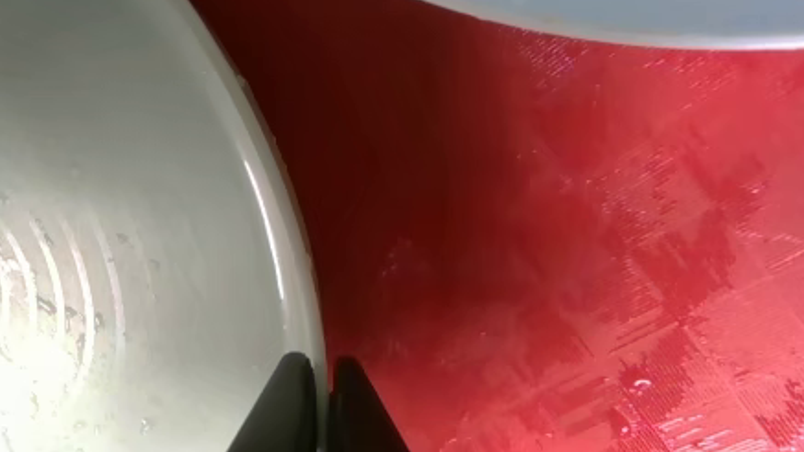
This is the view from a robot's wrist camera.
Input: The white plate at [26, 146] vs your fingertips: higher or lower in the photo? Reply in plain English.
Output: The white plate at [26, 146] is higher in the photo.
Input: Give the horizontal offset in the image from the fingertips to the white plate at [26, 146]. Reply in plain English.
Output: The horizontal offset in the image from the tool tip to the white plate at [26, 146] is 5.6 cm left.
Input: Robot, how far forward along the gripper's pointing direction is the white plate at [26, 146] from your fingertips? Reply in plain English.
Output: The axial distance from the jaws to the white plate at [26, 146] is 3.3 cm.
